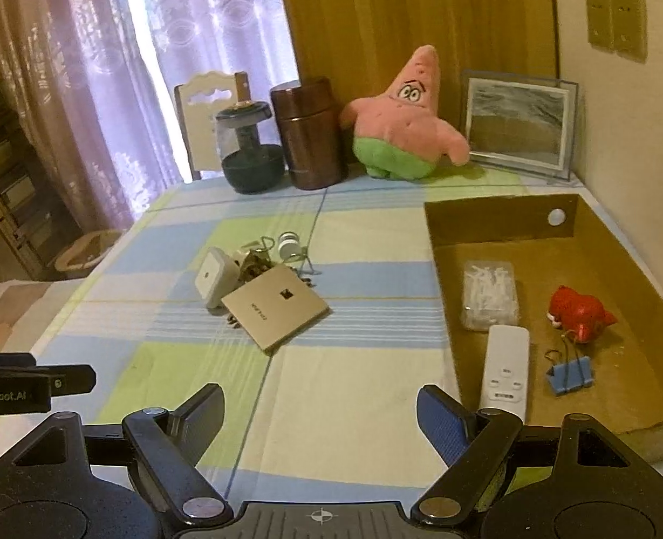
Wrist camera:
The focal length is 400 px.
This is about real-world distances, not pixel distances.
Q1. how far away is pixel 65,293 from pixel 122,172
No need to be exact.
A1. I'd say 920 mm.

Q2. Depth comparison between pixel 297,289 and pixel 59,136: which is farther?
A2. Pixel 59,136 is the more distant one.

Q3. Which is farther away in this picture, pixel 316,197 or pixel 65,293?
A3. The more distant is pixel 65,293.

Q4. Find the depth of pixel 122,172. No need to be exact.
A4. I'd estimate 1797 mm.

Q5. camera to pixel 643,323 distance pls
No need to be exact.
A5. Roughly 306 mm from the viewpoint.

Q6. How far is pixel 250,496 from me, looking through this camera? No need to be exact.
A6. Depth: 276 mm.

